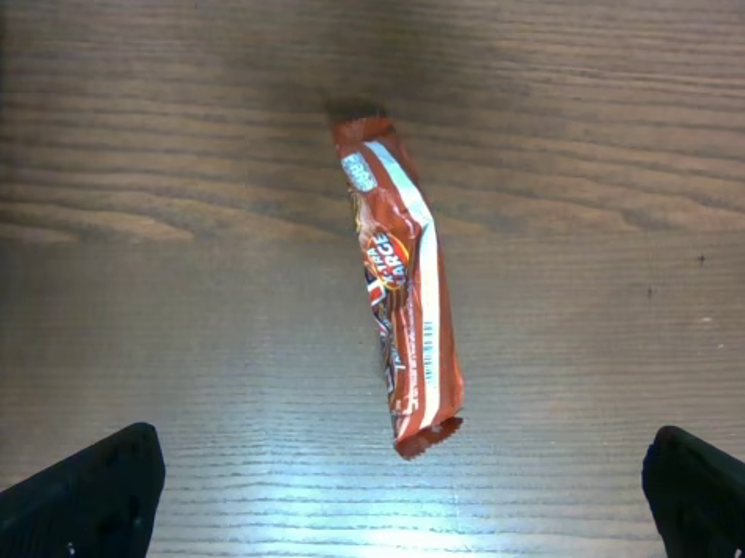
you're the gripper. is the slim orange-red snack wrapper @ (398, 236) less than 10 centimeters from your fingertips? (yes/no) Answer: no
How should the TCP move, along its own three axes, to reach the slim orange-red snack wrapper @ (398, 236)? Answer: 0.1 centimeters to the left, 2.3 centimeters down and 16.9 centimeters forward
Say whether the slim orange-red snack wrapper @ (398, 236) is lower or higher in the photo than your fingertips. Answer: higher
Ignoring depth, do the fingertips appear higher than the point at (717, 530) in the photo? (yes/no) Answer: yes
